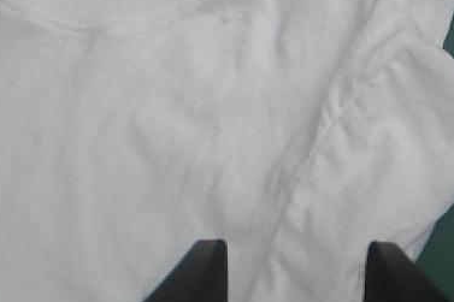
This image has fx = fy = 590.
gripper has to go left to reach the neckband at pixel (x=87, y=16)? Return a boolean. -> True
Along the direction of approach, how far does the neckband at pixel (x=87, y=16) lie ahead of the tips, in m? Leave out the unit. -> 0.206
